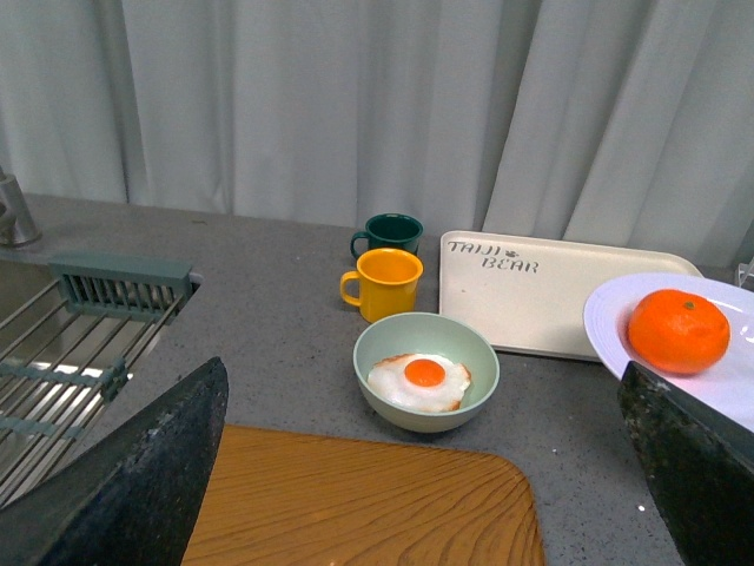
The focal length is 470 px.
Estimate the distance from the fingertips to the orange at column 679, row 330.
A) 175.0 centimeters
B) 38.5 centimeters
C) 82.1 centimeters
B
